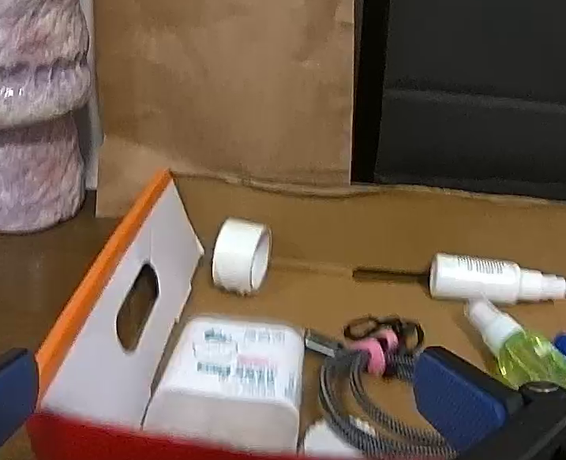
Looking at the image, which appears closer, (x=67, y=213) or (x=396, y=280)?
(x=396, y=280)

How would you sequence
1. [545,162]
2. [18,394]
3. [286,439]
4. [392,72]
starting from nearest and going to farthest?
[18,394], [286,439], [392,72], [545,162]

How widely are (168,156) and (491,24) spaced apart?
0.880 feet

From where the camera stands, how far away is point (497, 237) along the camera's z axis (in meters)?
0.398

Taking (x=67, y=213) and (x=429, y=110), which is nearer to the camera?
(x=429, y=110)

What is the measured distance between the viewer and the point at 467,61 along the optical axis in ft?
1.279

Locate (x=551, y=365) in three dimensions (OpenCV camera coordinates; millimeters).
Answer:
(148, 74, 293)

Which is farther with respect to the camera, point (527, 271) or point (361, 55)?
point (361, 55)

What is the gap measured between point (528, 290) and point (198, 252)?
233mm

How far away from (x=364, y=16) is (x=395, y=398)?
0.307 meters

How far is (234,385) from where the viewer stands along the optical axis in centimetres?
25.1

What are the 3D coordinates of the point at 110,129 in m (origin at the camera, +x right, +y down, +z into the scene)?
(-0.144, -0.084, 0.472)

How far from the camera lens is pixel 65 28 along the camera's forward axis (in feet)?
1.293

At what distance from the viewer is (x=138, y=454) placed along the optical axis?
19.6 centimetres

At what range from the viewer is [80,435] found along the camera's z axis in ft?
0.639

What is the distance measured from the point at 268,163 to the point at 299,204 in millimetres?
66

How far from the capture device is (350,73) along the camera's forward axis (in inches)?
17.19

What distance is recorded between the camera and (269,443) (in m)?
0.231

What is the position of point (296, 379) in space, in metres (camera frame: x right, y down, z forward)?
(0.007, 0.069, 0.266)

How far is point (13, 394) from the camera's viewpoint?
4.52 inches

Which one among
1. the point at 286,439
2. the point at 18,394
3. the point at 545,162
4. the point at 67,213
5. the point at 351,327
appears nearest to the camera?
the point at 18,394

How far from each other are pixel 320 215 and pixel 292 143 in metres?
0.073

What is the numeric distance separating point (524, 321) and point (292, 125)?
222 millimetres
